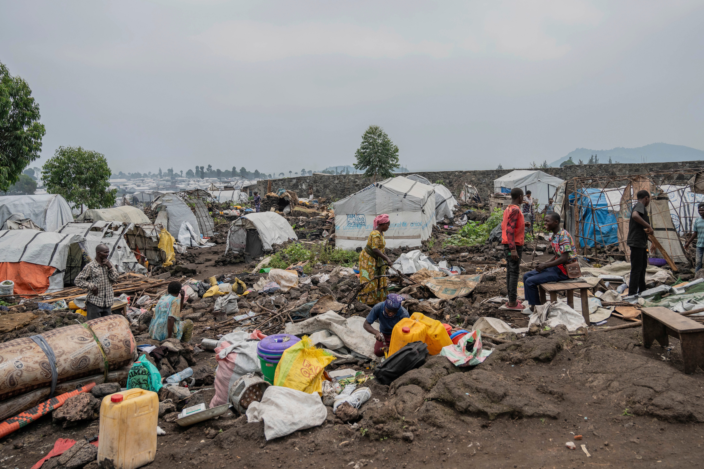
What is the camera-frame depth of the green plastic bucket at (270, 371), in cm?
389.3
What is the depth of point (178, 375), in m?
4.633
